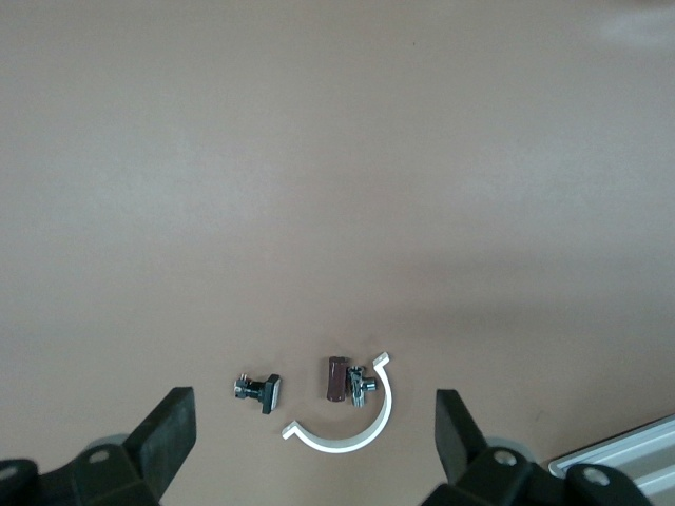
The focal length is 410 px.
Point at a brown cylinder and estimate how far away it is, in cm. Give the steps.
Location: (339, 364)
Endpoints: (336, 401), (339, 357)
Size in the image = sqrt((339 - 336)^2 + (401 - 357)^2) = 44 px
True size ≈ 6.5 cm
Distance = focal length * true size / size in the image = 410 * 6.5 / 44 = 60.6 cm
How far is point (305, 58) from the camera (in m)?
0.579
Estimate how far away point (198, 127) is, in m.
0.580
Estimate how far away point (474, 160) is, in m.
0.605
